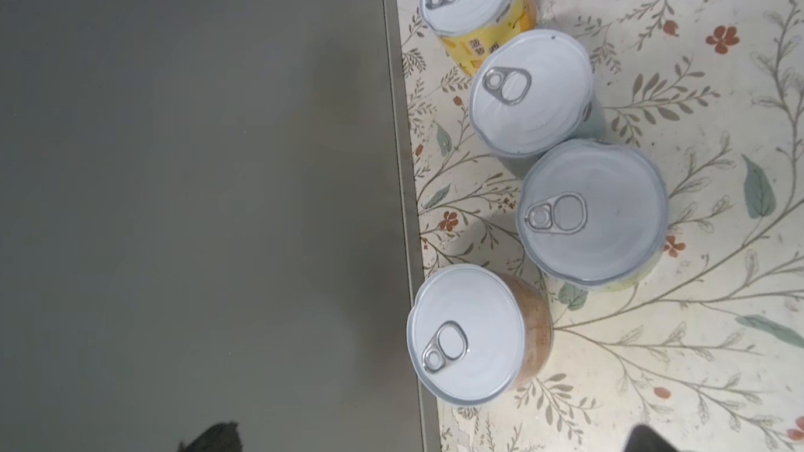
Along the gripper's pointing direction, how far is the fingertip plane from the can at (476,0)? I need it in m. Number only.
0.241

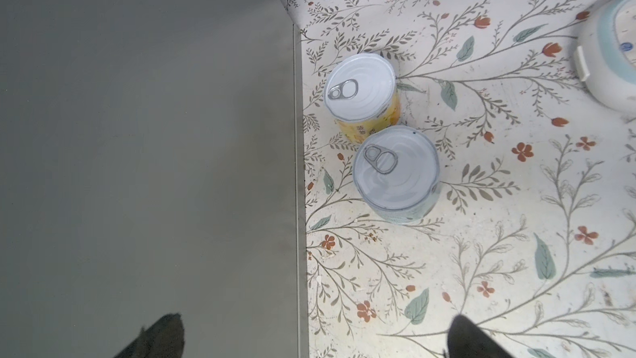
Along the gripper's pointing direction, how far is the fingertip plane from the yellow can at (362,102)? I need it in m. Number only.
0.212

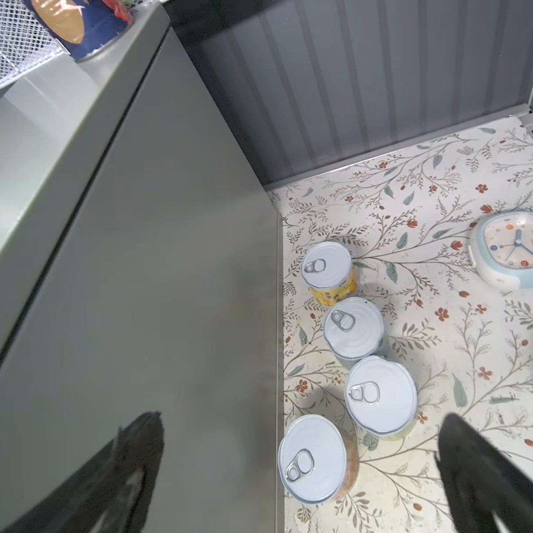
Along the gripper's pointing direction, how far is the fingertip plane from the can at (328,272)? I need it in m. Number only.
0.307

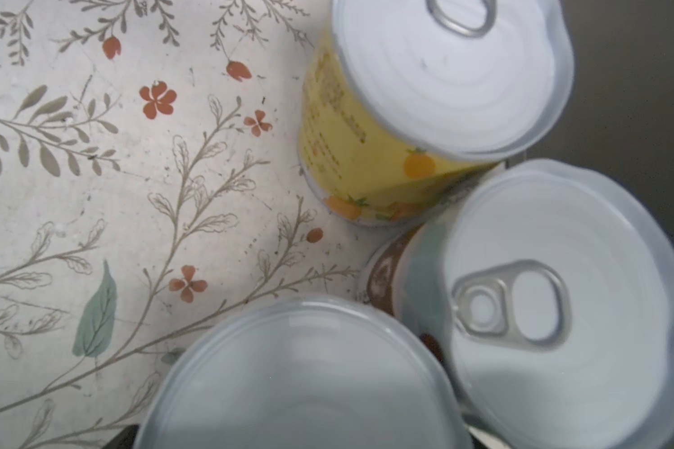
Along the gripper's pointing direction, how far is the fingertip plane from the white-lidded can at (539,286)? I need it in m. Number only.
0.007

